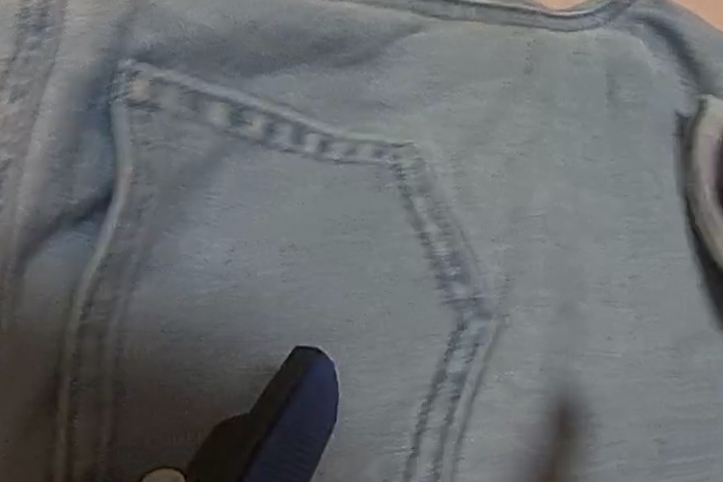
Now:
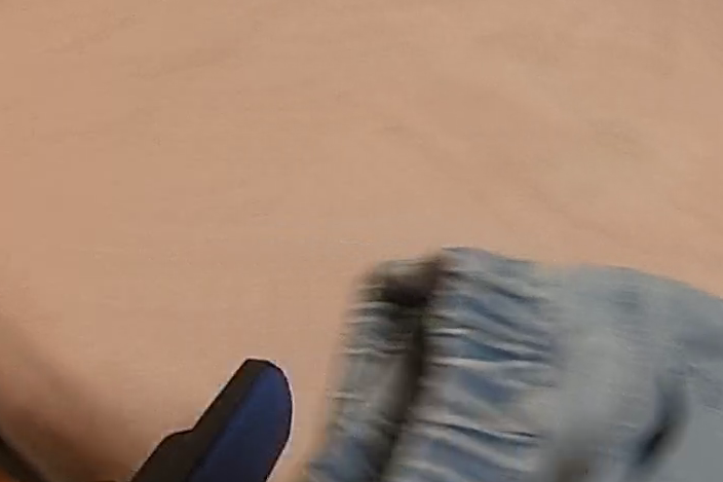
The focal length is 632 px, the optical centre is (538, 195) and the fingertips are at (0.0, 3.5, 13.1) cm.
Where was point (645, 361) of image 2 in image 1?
[31, 98]
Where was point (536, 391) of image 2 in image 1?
out of view
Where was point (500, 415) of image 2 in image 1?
out of view
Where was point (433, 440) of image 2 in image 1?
out of view
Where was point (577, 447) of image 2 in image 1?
out of view
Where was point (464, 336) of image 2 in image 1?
out of view
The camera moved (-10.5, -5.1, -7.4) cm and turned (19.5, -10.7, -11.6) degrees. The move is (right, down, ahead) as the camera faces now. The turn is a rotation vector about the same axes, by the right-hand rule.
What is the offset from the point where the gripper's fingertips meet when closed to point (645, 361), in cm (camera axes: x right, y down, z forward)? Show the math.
In image 1: (31, 98)
Lens distortion: too large to triangulate
Estimated depth ≈ 18.9 cm
Right of the camera ≈ 3.3 cm
Down from the camera ≈ 5.1 cm
Offset = (right, down, depth) − fingertips = (3.3, 5.1, 18.9) − (0.0, 3.5, 13.1) = (3.3, 1.6, 5.8) cm
Between the fingers? no
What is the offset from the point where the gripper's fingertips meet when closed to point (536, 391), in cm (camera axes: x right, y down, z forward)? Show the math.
In image 1: out of view, so can't triangulate
Estimated depth ≈ 16.4 cm
Right of the camera ≈ 0.0 cm
Down from the camera ≈ 5.3 cm
Offset = (right, down, depth) − fingertips = (0.0, 5.3, 16.4) − (0.0, 3.5, 13.1) = (0.0, 1.8, 3.3) cm
Between the fingers? no
